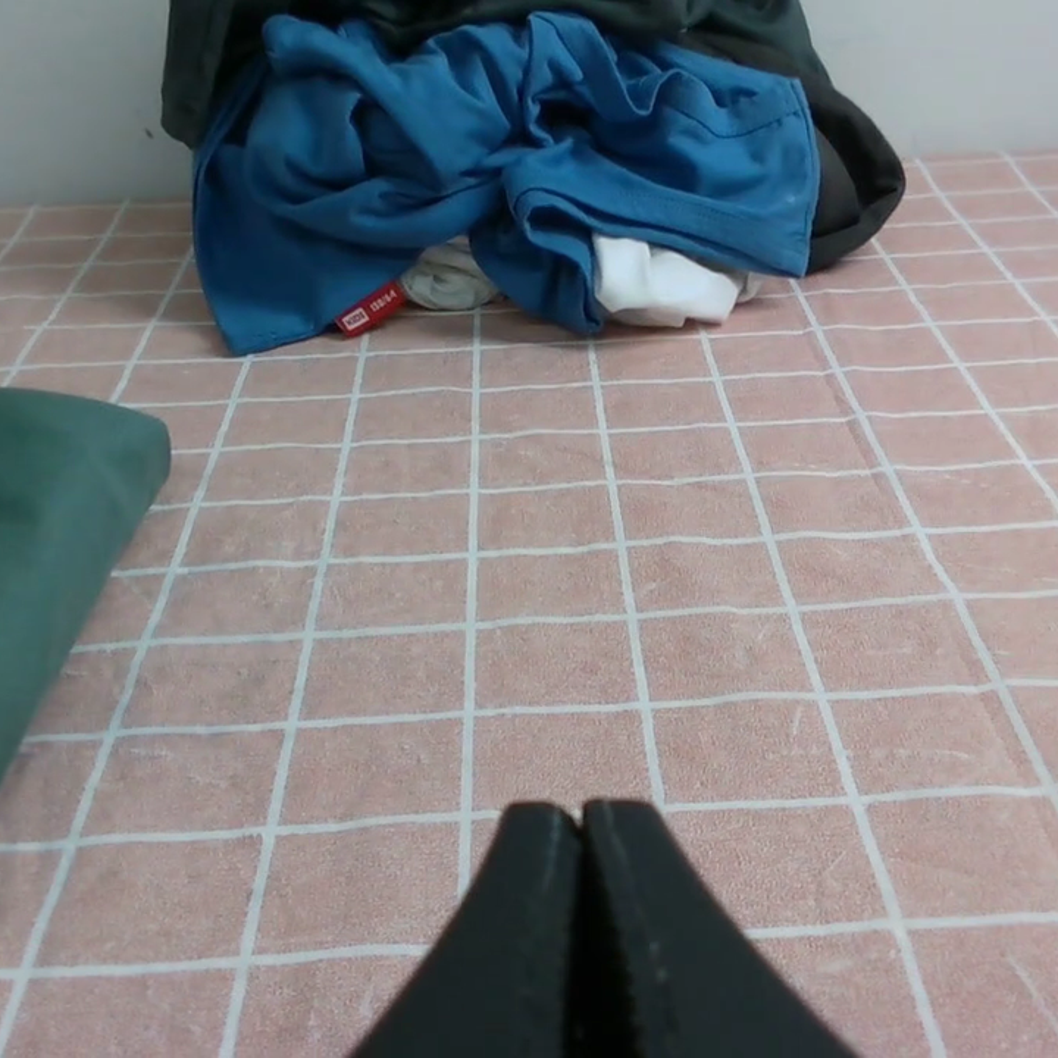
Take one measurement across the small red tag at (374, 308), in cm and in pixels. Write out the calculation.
Actual span ~ 3.3 cm
Opposite edges: (340, 331), (403, 291)
Span in the image = sqrt((403 - 340)**2 + (331 - 291)**2) = 75 px
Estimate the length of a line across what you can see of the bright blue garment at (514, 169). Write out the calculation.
Actual span ~ 26.7 cm
Opposite edges: (196, 189), (815, 152)
Span in the image = sqrt((815 - 196)**2 + (189 - 152)**2) = 620 px
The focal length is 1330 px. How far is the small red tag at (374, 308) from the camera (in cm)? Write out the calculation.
Distance = focal length * actual span / span in the image = 1330 * 3.3 / 75 = 58.5 cm
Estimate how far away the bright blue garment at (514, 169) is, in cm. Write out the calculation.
Distance = focal length * actual span / span in the image = 1330 * 26.7 / 620 = 57.3 cm
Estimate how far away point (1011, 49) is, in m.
0.713
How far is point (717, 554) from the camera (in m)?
0.435
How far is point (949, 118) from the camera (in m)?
0.735
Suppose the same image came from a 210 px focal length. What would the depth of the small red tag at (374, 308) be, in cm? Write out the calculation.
Distance = focal length * actual span / span in the image = 210 * 3.3 / 75 = 9.2 cm
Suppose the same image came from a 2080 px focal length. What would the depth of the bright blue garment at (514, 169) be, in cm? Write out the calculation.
Distance = focal length * actual span / span in the image = 2080 * 26.7 / 620 = 89.6 cm
